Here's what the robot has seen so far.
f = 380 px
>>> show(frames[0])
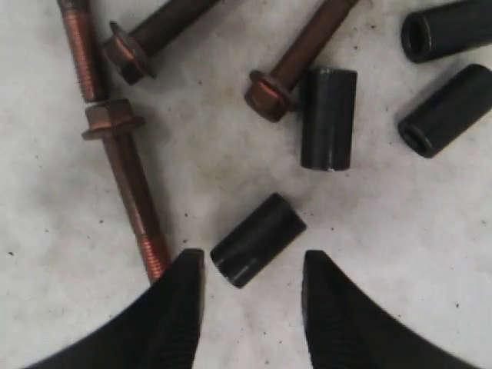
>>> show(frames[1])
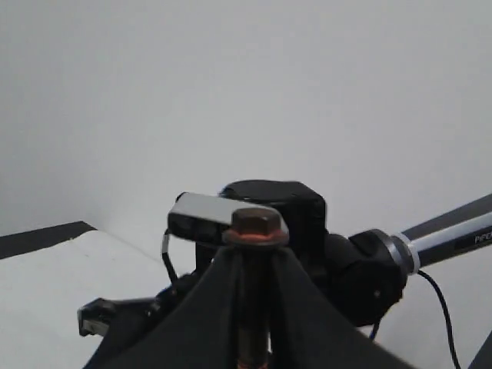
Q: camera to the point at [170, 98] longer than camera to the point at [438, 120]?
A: yes
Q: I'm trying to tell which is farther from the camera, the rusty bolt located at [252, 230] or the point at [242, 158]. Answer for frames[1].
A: Of the rusty bolt located at [252, 230] and the point at [242, 158], the camera is farther from the point at [242, 158].
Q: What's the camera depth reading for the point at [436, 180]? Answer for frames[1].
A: The camera depth at the point at [436, 180] is 62.6 cm.
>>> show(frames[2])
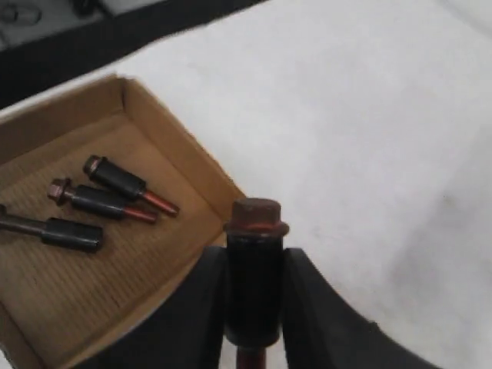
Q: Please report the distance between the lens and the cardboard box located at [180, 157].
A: From where the picture was taken, the cardboard box located at [180, 157] is about 29.8 cm away.
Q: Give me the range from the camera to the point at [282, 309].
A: Relative to the camera, the point at [282, 309] sits at a depth of 11.2 cm.
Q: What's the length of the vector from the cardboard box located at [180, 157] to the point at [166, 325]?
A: The cardboard box located at [180, 157] and the point at [166, 325] sit about 23.0 cm from each other.
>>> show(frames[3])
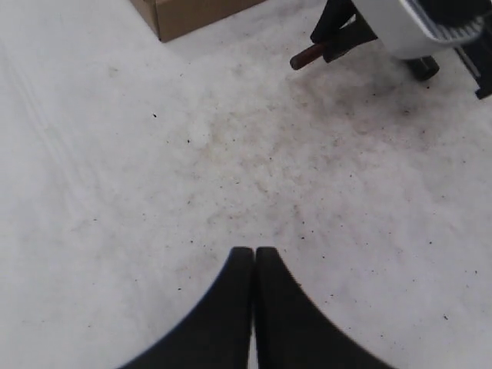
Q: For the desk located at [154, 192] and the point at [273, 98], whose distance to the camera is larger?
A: Of the two, the desk located at [154, 192] and the point at [273, 98], the farther is the point at [273, 98].
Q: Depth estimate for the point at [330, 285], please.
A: Relative to the camera, the point at [330, 285] sits at a depth of 23.4 cm.
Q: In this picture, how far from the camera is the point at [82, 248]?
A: The point at [82, 248] has a depth from the camera of 23.5 cm.
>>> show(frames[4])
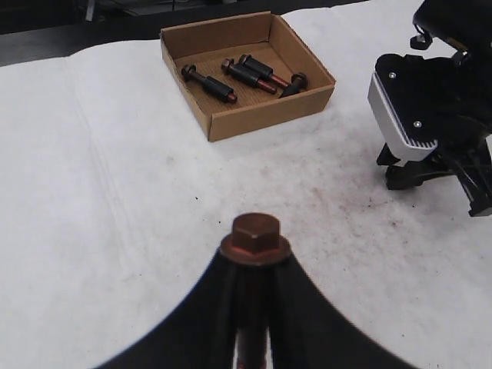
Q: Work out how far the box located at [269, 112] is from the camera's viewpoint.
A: From the look of it, the box located at [269, 112] is 40.8 cm from the camera.
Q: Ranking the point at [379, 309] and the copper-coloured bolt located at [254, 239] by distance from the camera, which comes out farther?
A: Between the point at [379, 309] and the copper-coloured bolt located at [254, 239], the object deeper in the scene is the point at [379, 309].
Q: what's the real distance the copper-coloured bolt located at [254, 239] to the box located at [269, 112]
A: The real-world distance between the copper-coloured bolt located at [254, 239] and the box located at [269, 112] is approximately 31.7 cm.
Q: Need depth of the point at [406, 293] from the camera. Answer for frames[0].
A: The point at [406, 293] appears at a camera distance of 16.5 cm.
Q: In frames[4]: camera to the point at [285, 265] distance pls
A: Measured from the camera, the point at [285, 265] is 10.1 cm away.
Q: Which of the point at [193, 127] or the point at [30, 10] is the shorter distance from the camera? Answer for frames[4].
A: Weighing the point at [193, 127] against the point at [30, 10] for camera distance, the nearer is the point at [193, 127].
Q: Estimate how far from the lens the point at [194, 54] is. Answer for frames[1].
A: The distance from the camera to the point at [194, 54] is 73.3 cm.
